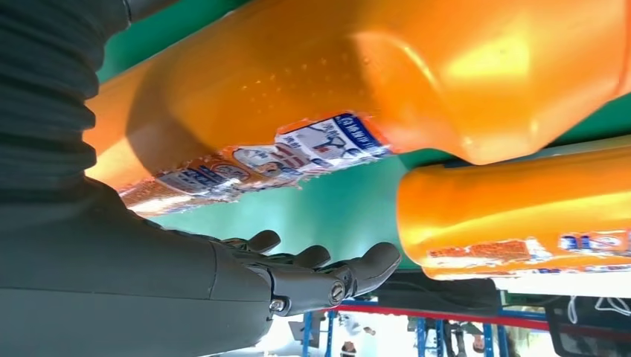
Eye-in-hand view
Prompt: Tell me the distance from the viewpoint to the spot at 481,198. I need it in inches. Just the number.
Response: 8.1

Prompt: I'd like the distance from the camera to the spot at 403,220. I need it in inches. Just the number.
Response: 9.2

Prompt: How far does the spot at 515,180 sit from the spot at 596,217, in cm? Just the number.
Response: 4.3

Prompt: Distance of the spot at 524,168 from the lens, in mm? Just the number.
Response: 198

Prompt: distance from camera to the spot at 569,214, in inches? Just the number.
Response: 7.1

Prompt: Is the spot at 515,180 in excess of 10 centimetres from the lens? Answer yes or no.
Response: yes

